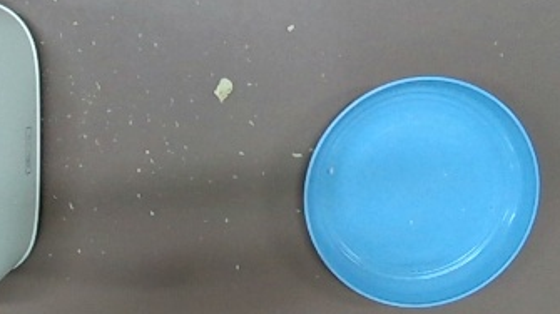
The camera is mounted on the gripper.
the blue plate_width: 19.7 cm
